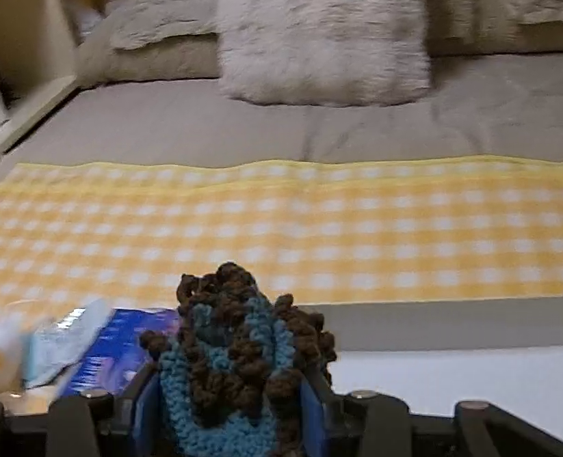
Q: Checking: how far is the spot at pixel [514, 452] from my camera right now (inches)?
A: 3.2 inches or so.
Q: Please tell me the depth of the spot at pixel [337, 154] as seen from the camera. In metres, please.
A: About 0.649 metres from the camera.
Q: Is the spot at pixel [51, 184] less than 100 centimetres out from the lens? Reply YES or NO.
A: YES
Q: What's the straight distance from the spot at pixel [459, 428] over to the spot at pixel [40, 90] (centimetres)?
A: Just about 111.7 centimetres.
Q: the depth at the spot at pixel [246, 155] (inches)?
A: It's about 27.1 inches away.
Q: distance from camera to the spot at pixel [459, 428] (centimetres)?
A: Close to 9.0 centimetres.
